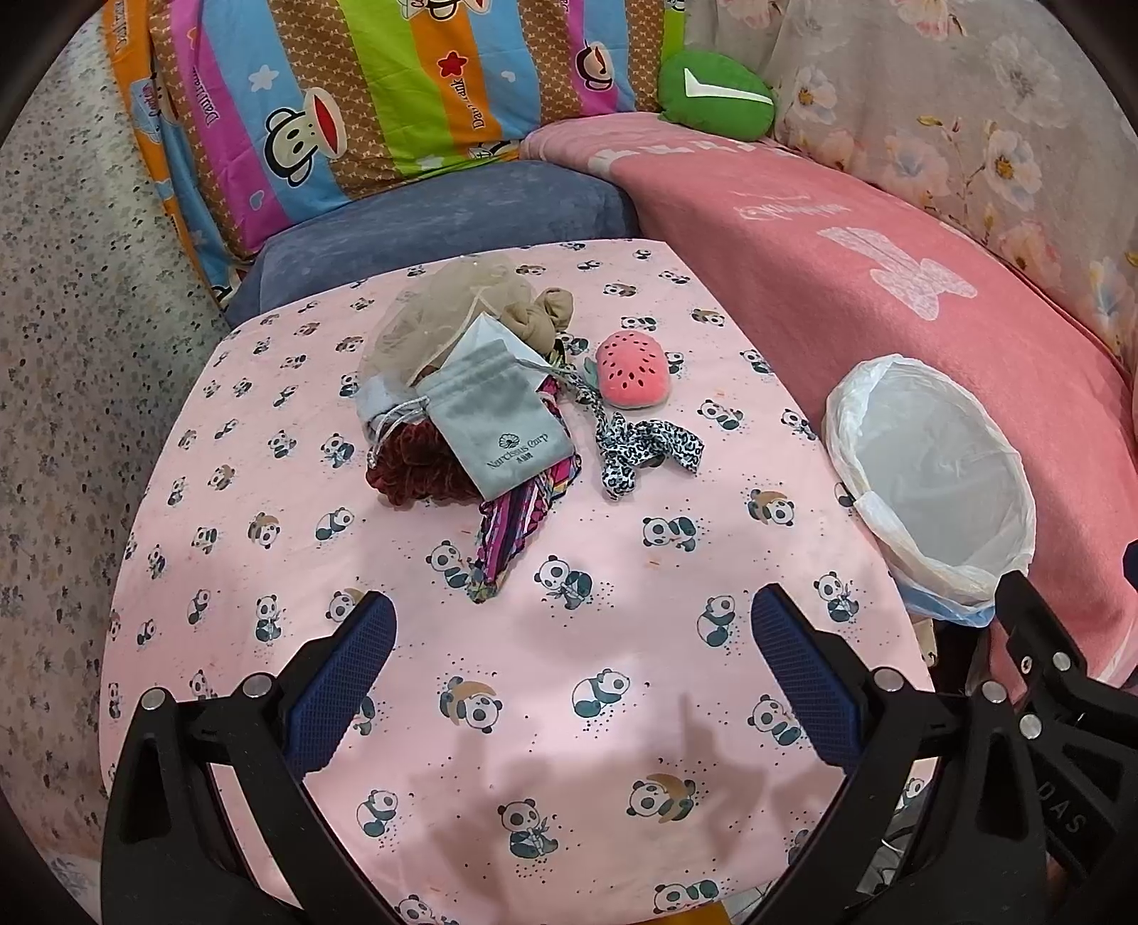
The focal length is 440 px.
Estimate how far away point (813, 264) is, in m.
0.45
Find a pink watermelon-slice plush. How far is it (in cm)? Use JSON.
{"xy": [630, 358], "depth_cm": 32.9}
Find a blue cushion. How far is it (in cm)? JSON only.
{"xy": [516, 203], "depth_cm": 70.4}
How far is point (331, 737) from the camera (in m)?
0.07
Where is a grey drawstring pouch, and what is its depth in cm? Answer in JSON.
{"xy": [499, 428], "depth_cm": 28.8}
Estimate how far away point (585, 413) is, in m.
0.34
